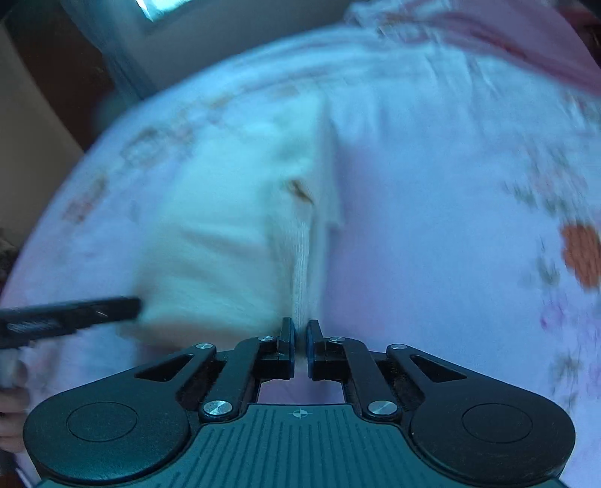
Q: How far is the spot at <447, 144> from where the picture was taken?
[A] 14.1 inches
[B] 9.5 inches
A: [B]
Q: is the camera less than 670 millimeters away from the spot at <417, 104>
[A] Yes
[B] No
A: [A]
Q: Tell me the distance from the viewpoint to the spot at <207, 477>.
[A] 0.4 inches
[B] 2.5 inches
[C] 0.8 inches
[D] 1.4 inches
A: [D]
